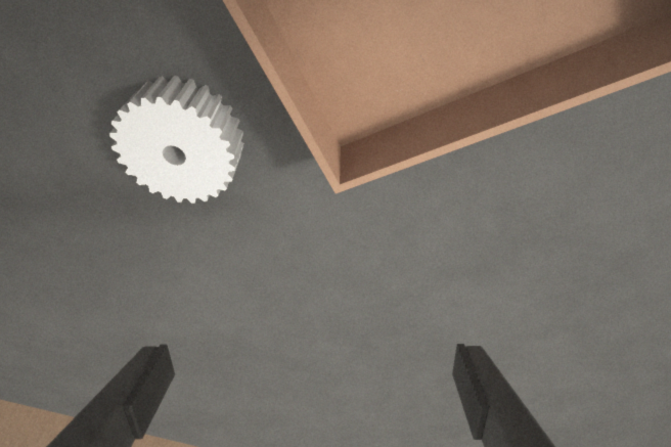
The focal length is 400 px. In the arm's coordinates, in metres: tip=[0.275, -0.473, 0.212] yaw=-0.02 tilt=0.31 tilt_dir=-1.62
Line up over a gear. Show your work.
Gear: at (183, 128)
Going straight down, the gripper lands at: (326, 153)
Error right in the picture ≈ -0.058 m
Error up in the picture ≈ 0.025 m
Picture right, in the arm's axes = (cos(yaw), sin(yaw)) = (cos(-0.02), sin(-0.02)) = (1.000, -0.020)
Picture up, in the arm's axes = (-sin(yaw), cos(yaw)) = (0.020, 1.000)
Move = error right · picture right + error up · picture up = -0.058 · (1.000, -0.020) + 0.025 · (0.020, 1.000) = (-0.058, 0.026) m
New position = tip + move = (0.275, -0.473) + (-0.058, 0.026) = (0.217, -0.447) m
Distance to move = √((-0.058)² + 0.026²) = 0.064 m
Lined up before the move (within 0.02 m)? 0.064 ≥ 0.02, so no
